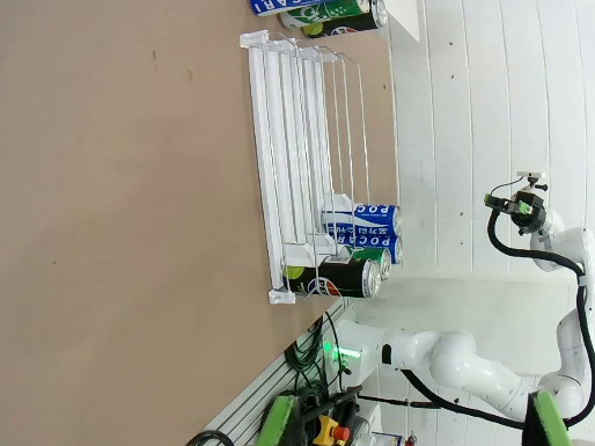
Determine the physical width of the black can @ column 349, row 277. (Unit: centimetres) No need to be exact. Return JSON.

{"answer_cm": 5}

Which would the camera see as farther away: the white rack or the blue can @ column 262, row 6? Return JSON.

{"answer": "white rack"}

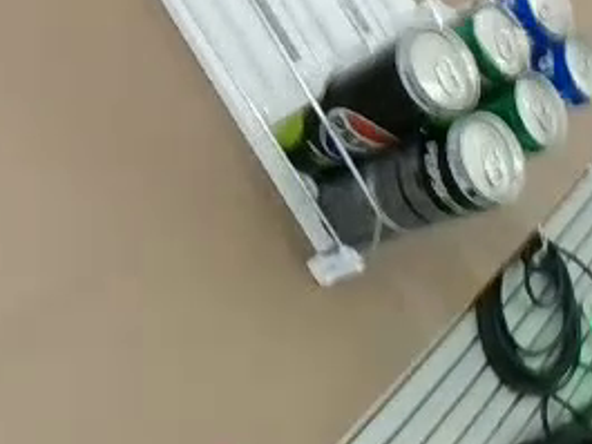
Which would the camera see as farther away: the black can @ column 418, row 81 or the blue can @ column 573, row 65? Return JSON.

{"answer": "blue can"}

